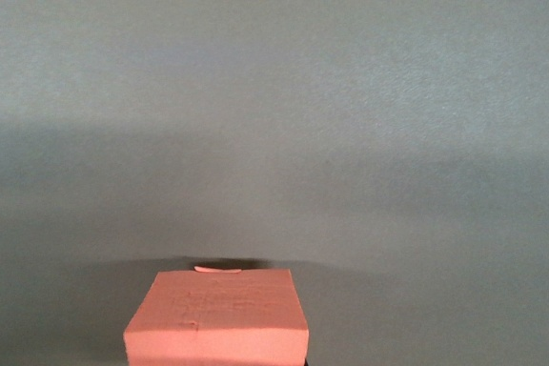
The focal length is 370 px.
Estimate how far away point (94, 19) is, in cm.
16.8
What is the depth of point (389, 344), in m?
0.220
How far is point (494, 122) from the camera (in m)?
0.186
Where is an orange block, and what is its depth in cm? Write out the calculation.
Position in the image: (217, 338)
Edges: (129, 363), (303, 363)
Size in pixels = 303 - 129 = 174 px
Actual size ≈ 5.9 cm
Distance = focal length × actual size / size in pixels = 370 × 5.9 / 174 = 12.5 cm
